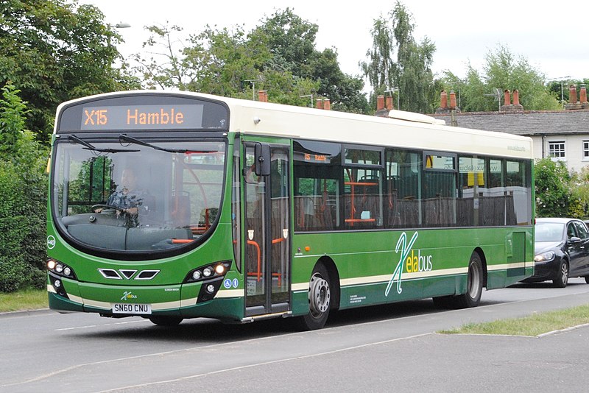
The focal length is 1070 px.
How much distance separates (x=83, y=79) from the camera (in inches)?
1502

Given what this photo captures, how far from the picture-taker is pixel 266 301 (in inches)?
559

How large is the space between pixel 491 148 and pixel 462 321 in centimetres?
554

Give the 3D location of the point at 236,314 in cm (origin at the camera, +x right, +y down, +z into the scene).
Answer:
(-73, 149, 1352)

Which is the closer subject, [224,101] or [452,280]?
[224,101]

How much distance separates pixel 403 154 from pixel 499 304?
4972mm

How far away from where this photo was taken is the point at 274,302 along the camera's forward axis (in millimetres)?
14375

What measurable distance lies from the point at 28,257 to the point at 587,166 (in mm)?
51429

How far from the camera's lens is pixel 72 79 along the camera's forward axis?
1496 inches

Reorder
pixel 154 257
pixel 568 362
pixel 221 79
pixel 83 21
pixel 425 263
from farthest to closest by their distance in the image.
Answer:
pixel 221 79 → pixel 83 21 → pixel 425 263 → pixel 154 257 → pixel 568 362

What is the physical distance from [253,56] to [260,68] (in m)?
15.0

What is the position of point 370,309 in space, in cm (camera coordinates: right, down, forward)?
(148, 220, 2083)

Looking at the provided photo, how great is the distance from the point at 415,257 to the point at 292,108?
4.29m

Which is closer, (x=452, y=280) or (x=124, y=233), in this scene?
(x=124, y=233)

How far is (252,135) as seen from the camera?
1411 cm

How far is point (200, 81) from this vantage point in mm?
56719

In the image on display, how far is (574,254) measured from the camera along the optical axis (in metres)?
29.3

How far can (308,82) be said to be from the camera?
212ft

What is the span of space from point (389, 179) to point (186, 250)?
16.3ft

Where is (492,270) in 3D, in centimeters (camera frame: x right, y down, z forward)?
(389, 146, 2112)

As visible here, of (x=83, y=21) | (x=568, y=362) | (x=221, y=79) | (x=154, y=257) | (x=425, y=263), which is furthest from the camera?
(x=221, y=79)

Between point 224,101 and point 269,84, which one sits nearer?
point 224,101

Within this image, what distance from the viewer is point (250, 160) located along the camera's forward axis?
1401cm
